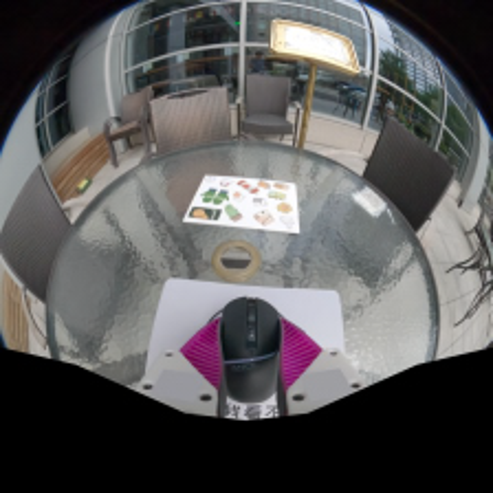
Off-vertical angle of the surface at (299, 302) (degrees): 89°
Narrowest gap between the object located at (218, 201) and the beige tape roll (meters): 0.037 m
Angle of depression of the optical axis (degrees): 54°
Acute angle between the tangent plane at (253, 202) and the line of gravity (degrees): 89°
